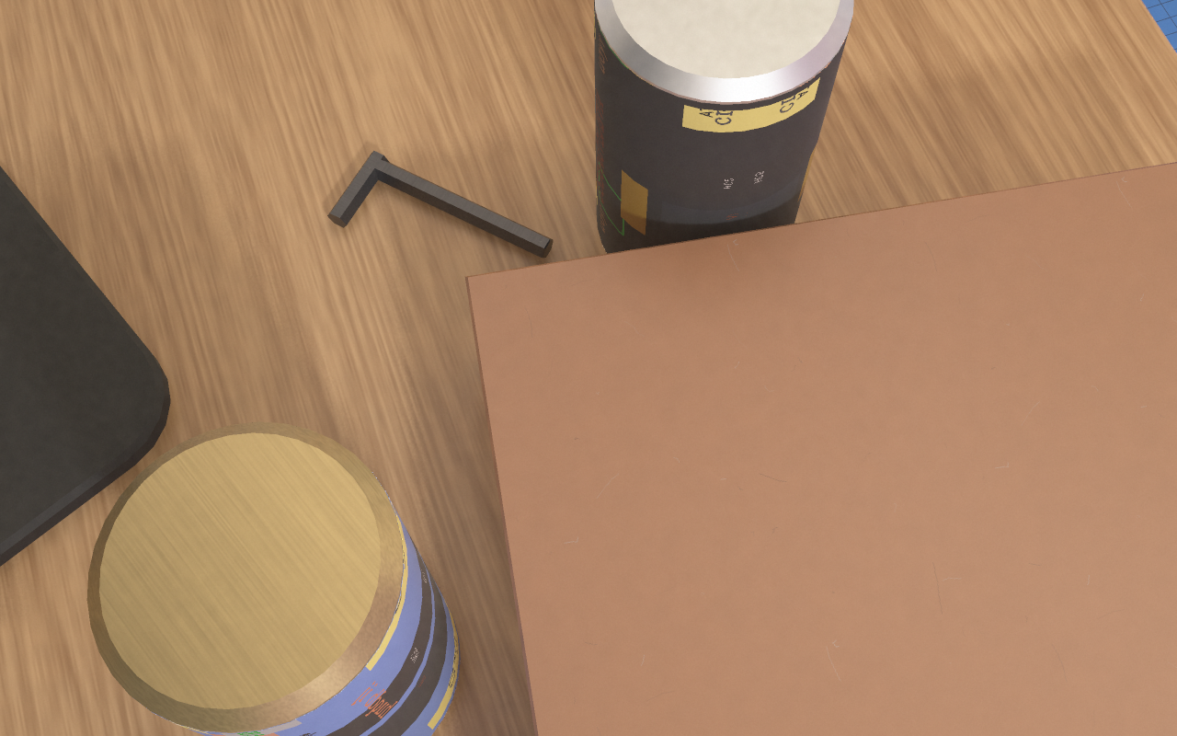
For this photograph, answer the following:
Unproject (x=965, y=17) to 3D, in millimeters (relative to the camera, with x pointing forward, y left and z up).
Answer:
(459, -138, 129)

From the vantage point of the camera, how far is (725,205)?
353 mm

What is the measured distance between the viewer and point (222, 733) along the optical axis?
25.2cm

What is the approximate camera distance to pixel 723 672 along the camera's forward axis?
1.007 feet

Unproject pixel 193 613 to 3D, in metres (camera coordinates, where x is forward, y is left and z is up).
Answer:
(0.255, 0.080, -0.050)

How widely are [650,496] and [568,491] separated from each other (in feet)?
0.070

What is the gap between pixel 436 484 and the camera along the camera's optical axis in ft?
1.289

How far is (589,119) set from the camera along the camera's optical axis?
44.4 cm

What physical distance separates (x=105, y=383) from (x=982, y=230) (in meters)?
0.271

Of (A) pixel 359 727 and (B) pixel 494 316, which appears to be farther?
(B) pixel 494 316

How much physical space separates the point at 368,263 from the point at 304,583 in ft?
0.605

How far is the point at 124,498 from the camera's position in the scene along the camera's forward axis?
0.267 metres

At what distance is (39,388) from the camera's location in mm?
396

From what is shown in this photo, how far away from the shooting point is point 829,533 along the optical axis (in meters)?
0.320

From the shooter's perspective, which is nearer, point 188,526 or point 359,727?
point 188,526

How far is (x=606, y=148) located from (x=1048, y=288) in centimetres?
12.9

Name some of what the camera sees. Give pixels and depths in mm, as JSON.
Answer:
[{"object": "can", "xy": [270, 592], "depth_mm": 257}]

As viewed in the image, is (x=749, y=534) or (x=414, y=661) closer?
(x=414, y=661)
